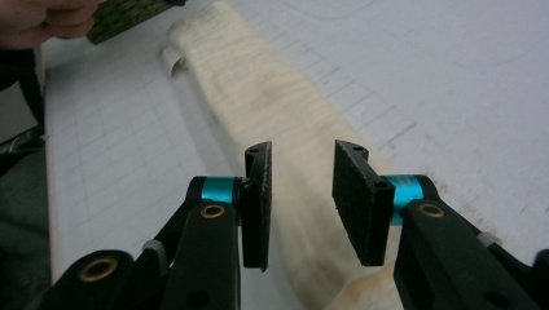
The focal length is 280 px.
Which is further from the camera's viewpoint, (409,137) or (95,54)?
(95,54)

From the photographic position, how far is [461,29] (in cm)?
22.3

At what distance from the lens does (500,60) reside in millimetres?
196

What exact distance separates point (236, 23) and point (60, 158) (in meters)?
0.203

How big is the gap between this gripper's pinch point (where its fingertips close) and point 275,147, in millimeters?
77

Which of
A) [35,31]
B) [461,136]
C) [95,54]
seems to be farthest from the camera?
[95,54]

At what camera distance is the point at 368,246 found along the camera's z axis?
2.87 inches

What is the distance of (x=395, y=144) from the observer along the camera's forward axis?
0.175 metres

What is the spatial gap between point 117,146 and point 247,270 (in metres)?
0.158

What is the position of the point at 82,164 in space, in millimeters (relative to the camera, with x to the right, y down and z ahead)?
(-157, 8, 229)

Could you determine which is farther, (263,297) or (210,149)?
(210,149)

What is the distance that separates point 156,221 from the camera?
18.0 centimetres

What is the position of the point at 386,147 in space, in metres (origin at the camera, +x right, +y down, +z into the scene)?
(0.070, -0.004, 0.174)

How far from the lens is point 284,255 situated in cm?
14.8

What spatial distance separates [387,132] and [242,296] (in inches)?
5.12

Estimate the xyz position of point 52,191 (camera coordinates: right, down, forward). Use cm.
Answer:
(-17.3, 2.9, 21.8)

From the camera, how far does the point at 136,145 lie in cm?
22.7

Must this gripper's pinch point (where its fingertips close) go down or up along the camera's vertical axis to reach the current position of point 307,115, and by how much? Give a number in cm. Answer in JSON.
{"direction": "up", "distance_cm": 3.4}

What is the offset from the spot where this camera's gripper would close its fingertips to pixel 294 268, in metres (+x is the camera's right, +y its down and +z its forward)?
(0.002, 0.051, 0.029)

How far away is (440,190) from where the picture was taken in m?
0.152

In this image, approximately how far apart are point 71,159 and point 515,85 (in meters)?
0.334

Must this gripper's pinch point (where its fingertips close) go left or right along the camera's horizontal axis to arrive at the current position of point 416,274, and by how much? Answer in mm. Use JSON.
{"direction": "right", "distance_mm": 23}

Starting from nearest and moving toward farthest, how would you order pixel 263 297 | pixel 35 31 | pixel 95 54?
pixel 263 297 < pixel 35 31 < pixel 95 54

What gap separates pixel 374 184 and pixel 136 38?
36.3 cm

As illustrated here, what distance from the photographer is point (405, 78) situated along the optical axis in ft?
0.673

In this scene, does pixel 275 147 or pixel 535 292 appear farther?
pixel 275 147

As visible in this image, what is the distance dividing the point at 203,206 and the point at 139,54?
0.307 meters
